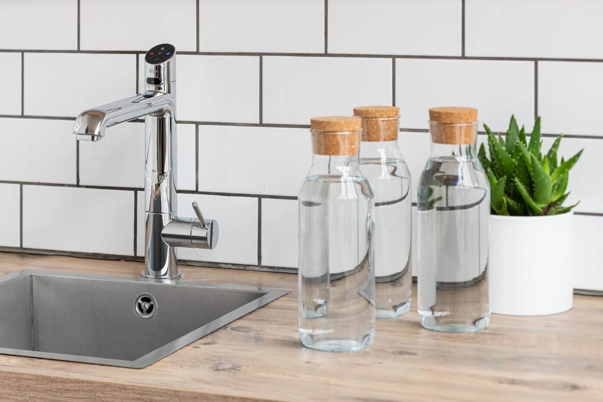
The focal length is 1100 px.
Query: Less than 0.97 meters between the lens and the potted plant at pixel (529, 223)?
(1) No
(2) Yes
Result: (1)
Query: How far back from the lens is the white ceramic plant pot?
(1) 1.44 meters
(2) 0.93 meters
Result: (1)
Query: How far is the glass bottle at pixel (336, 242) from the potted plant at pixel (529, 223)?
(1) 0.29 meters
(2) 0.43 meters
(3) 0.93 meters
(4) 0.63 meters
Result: (1)
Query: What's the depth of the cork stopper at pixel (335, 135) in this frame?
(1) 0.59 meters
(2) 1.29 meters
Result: (2)
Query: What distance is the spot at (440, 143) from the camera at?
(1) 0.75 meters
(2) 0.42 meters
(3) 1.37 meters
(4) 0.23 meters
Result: (3)
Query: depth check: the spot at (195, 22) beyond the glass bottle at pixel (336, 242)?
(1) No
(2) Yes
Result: (2)
